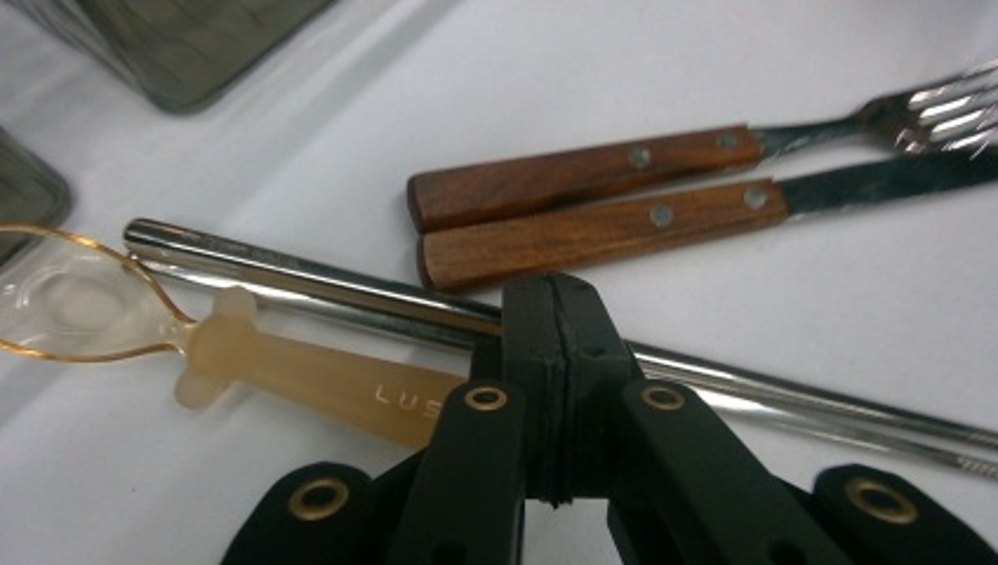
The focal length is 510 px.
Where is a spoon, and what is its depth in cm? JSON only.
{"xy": [88, 311], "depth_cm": 12.1}
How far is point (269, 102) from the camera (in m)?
0.148
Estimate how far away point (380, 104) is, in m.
0.151
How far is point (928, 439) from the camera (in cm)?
12.4
